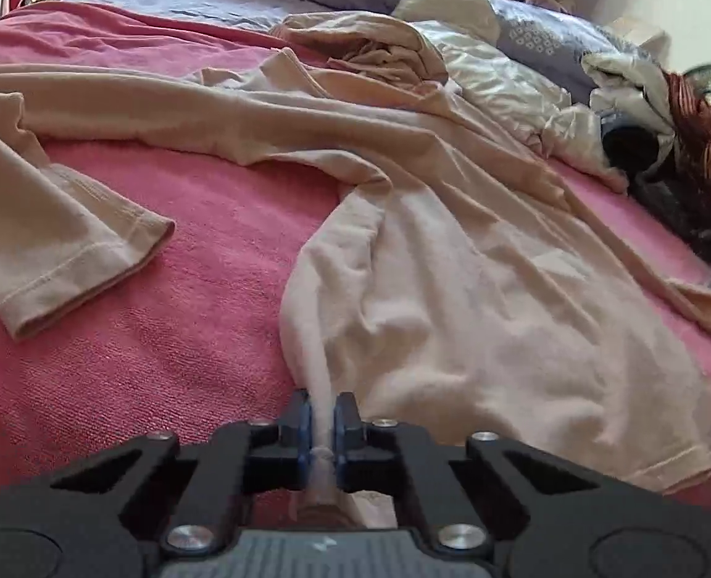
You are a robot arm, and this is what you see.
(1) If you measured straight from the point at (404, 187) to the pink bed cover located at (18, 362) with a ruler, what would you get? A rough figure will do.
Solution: 0.26 metres
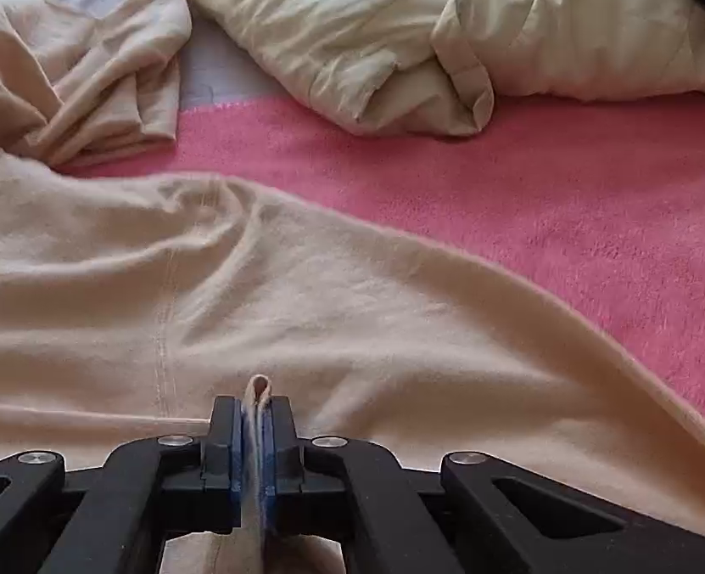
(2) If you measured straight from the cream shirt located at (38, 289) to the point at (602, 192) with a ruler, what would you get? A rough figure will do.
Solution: 0.21 metres
